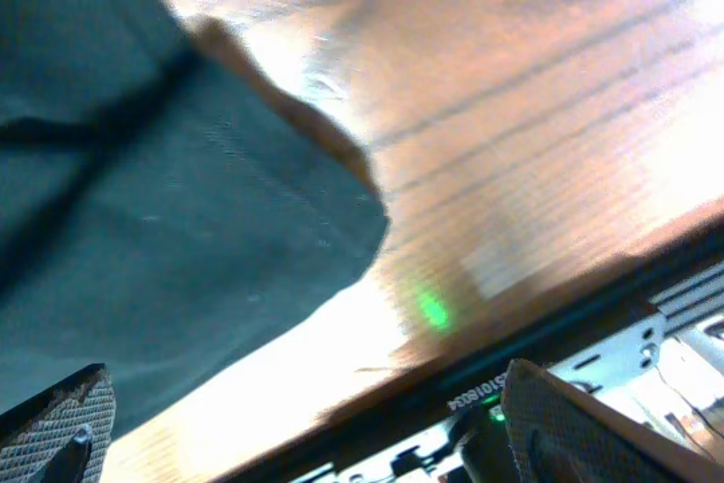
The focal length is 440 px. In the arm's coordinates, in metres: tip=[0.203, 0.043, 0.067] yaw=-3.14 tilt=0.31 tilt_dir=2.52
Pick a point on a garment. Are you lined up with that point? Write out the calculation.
Garment: at (125, 228)
Going straight down, the gripper lands at: (254, 228)
Error right in the picture ≈ -0.041 m
Error up in the picture ≈ 0.006 m
Picture right, in the arm's axes = (cos(yaw), sin(yaw)) = (cos(-3.14), sin(-3.14)) = (-1.000, -0.002)
Picture up, in the arm's axes = (-sin(yaw), cos(yaw)) = (0.002, -1.000)
Move = error right × picture right + error up × picture up = -0.041 × (-1.000, -0.002) + 0.006 × (0.002, -1.000) = (0.041, -0.006) m
Goal = tip + move = (0.203, 0.043) + (0.041, -0.006) = (0.244, 0.037) m
Length of the move = √(0.041² + (-0.006)²) = 0.041 m
Lined up (within 0.02 m)? 0.041 ≥ 0.02, so no
